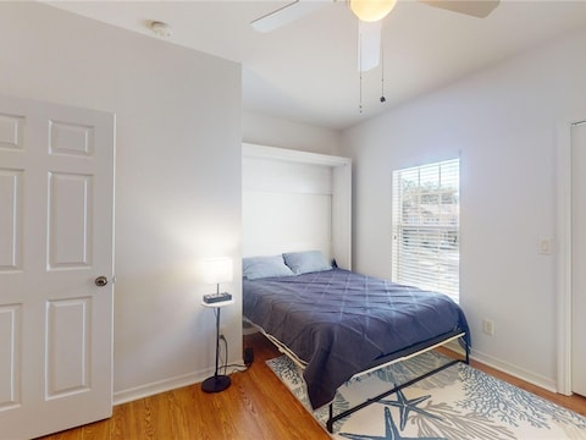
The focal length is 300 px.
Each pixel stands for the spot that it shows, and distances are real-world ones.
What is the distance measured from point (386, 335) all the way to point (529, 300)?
130 cm

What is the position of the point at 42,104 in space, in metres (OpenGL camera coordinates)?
(-1.51, 0.70, -2.00)

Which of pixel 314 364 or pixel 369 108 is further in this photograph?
pixel 369 108

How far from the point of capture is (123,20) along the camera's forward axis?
224 cm

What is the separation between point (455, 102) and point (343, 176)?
1776 millimetres

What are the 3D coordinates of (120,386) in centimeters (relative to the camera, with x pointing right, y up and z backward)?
(-122, -120, -230)

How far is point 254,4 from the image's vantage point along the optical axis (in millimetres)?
1989

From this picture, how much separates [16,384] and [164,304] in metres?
0.86

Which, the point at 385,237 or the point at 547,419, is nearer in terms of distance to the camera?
the point at 547,419

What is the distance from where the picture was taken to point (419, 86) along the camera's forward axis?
2.99 metres

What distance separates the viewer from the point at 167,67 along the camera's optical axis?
8.12ft

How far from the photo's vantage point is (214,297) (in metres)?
2.48

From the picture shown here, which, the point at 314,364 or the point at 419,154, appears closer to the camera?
the point at 314,364

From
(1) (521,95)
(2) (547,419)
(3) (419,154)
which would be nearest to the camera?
(2) (547,419)

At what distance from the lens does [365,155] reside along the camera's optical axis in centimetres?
410

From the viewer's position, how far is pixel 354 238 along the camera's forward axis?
429cm

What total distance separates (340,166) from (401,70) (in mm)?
1805

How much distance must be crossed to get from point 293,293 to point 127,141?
182 cm

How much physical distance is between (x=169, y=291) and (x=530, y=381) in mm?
2973

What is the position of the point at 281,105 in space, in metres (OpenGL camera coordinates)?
(-0.12, 1.39, -3.70)

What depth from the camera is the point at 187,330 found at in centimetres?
254

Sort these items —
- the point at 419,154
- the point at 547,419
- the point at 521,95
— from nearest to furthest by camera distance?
1. the point at 547,419
2. the point at 521,95
3. the point at 419,154

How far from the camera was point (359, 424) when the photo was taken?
190 cm
